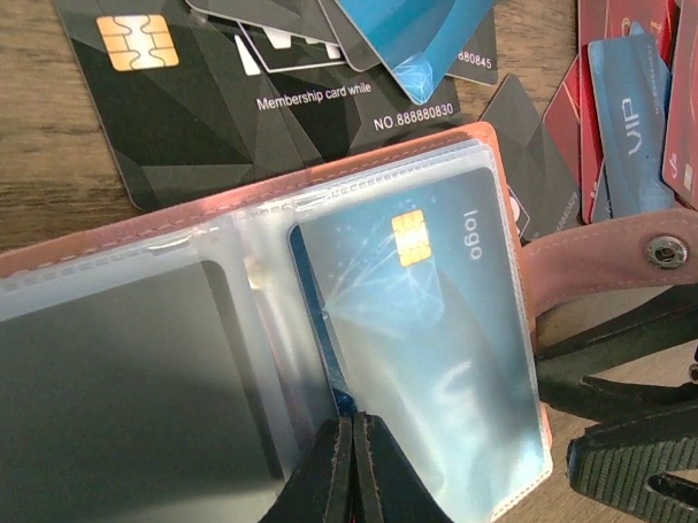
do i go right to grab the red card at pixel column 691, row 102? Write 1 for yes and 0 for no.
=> 1
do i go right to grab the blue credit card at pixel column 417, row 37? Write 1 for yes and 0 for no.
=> 1
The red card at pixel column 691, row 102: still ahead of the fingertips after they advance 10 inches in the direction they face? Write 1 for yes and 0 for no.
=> 0
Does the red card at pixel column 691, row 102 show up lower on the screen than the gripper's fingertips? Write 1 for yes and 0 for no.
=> 0
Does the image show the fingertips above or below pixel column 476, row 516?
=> above
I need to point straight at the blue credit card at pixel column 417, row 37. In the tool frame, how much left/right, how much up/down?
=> right: 0.016 meters; up: 0.079 meters
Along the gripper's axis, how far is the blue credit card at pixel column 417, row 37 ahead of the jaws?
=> 0.049 meters
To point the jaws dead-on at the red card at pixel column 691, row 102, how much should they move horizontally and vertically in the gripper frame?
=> right: 0.156 meters; up: 0.059 meters
